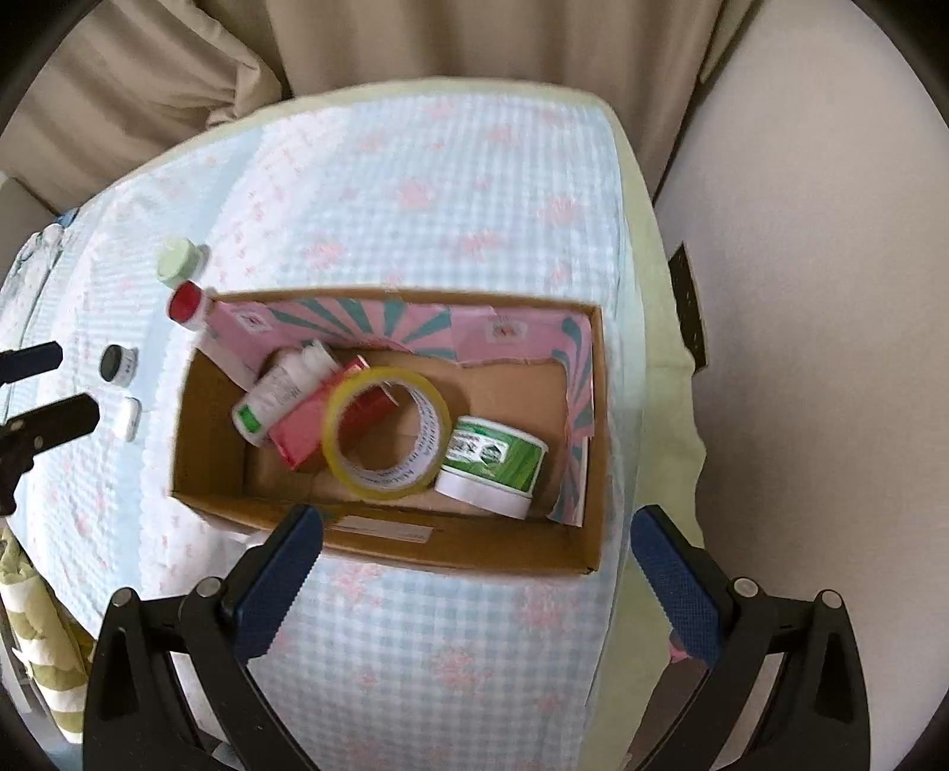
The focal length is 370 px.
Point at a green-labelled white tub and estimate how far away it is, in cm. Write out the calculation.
Pixel: (492, 465)
Edge pixels: (446, 451), (537, 481)
Size in pixels = sqrt((537 - 446)**2 + (481 - 451)**2) = 96 px
Real size ~ 6.4 cm
Depth = focal length * real size / size in pixels = 370 * 6.4 / 96 = 24.7 cm
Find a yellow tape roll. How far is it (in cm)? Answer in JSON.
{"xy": [385, 432], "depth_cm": 29.9}
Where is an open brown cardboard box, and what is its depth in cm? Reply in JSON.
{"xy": [381, 541], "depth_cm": 20.6}
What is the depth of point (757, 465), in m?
0.339
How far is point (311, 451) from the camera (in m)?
0.259
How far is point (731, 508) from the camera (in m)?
0.378
